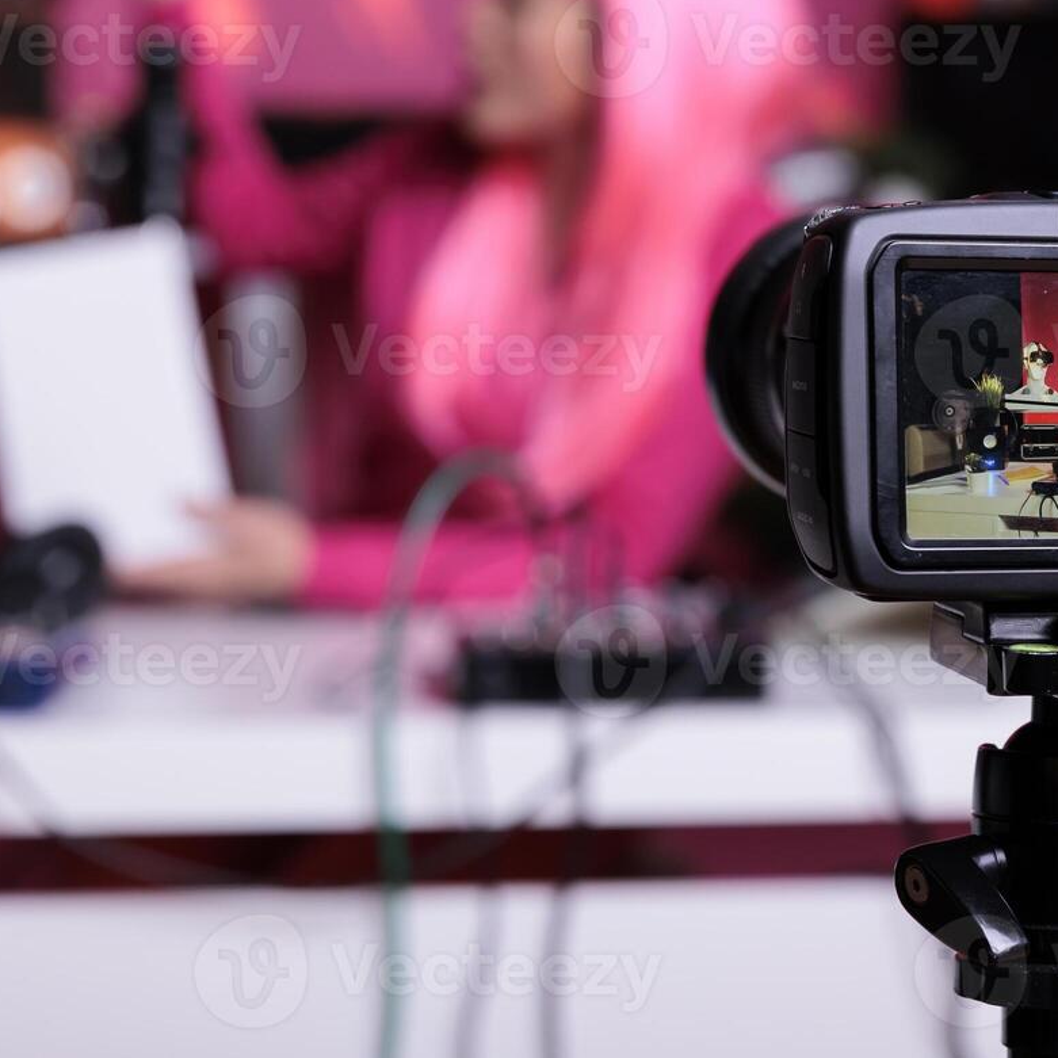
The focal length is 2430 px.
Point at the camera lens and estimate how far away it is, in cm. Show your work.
Location: (755, 354)
Edges: (749, 472), (760, 239)
Size in the image = sqrt((760 - 749)**2 + (472 - 239)**2) = 233 px
Actual size ~ 6.3 cm
Distance from the camera = focal length * actual size / size in the image = 2430 * 6.3 / 233 = 65.7 cm
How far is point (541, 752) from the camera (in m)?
0.974
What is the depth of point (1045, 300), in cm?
60.3
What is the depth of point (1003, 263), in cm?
59.9
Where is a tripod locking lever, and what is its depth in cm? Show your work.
Location: (962, 900)
Edges: (920, 845), (1016, 965)
Size in the image = sqrt((1016 - 920)**2 + (965 - 845)**2) = 154 px
Actual size ~ 3.7 cm
Distance from the camera = focal length * actual size / size in the image = 2430 * 3.7 / 154 = 58.4 cm
